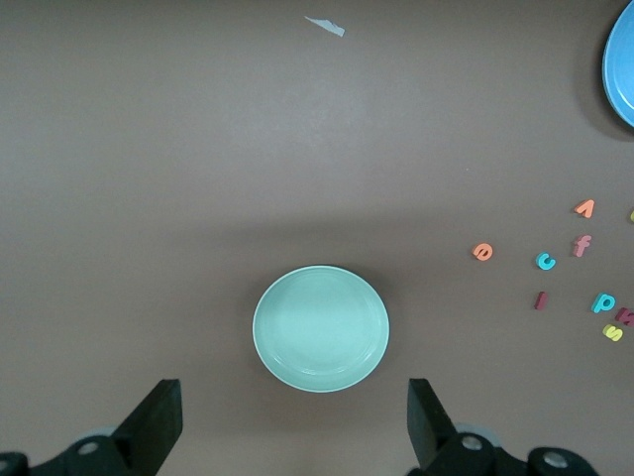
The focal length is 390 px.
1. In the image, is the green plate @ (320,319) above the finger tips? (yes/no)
yes
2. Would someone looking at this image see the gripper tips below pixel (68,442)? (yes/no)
no
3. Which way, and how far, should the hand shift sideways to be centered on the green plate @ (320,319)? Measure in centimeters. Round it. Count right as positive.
+1
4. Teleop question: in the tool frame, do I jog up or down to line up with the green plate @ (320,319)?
down
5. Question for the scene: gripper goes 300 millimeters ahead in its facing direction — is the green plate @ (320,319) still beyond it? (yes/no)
yes
